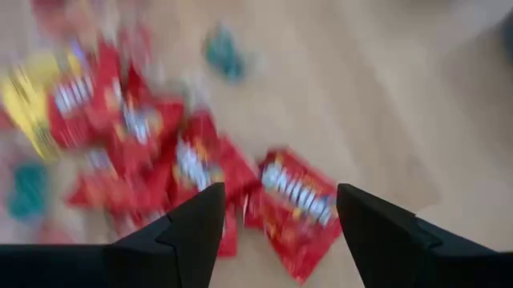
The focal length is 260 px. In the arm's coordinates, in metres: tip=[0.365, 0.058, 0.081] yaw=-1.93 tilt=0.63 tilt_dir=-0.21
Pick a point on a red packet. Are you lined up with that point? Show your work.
Red packet: pixel (296, 211)
Where the gripper would land, going straight down: (284, 200)
Gap right in the picture ≈ 0.008 m
Gap up in the picture ≈ -0.008 m
Picture right, in the arm's axes = (cos(yaw), sin(yaw)) = (cos(-1.93), sin(-1.93)) = (-0.352, -0.936)
Picture up, in the arm's axes = (-sin(yaw), cos(yaw)) = (0.936, -0.352)
Move = gap right × picture right + gap up × picture up = 0.008 × (-0.352, -0.936) + (-0.008) × (0.936, -0.352) = (-0.010, -0.005) m
Target = tip + move = (0.365, 0.058) + (-0.010, -0.005) = (0.355, 0.053) m
Length of the move = √((-0.010)² + (-0.005)²) = 0.011 m
Lined up (within 0.02 m)? 0.011 < 0.02, so yes
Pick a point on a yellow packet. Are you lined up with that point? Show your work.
Yellow packet: pixel (30, 80)
Where the gripper would land, going straight down: (284, 200)
Gap right in the picture ≈ -0.204 m
Gap up in the picture ≈ 0.096 m
Picture right, in the arm's axes = (cos(yaw), sin(yaw)) = (cos(-1.93), sin(-1.93)) = (-0.352, -0.936)
Picture up, in the arm's axes = (-sin(yaw), cos(yaw)) = (0.936, -0.352)
Move = gap right × picture right + gap up × picture up = -0.204 × (-0.352, -0.936) + 0.096 × (0.936, -0.352) = (0.162, 0.157) m
Target = tip + move = (0.365, 0.058) + (0.162, 0.157) = (0.527, 0.215) m
Length of the move = √(0.162² + 0.157²) = 0.226 m
Lined up (within 0.02 m)? 0.226 ≥ 0.02, so no
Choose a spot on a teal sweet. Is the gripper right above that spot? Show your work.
Teal sweet: pixel (26, 200)
Where the gripper would land, going straight down: (284, 200)
Gap right in the picture ≈ -0.194 m
Gap up in the picture ≈ 0.000 m
Picture right, in the arm's axes = (cos(yaw), sin(yaw)) = (cos(-1.93), sin(-1.93)) = (-0.352, -0.936)
Picture up, in the arm's axes = (-sin(yaw), cos(yaw)) = (0.936, -0.352)
Move = gap right × picture right + gap up × picture up = -0.194 × (-0.352, -0.936) + 0.000 × (0.936, -0.352) = (0.068, 0.182) m
Target = tip + move = (0.365, 0.058) + (0.068, 0.182) = (0.433, 0.240) m
Length of the move = √(0.068² + 0.182²) = 0.194 m
Lined up (within 0.02 m)? 0.194 ≥ 0.02, so no
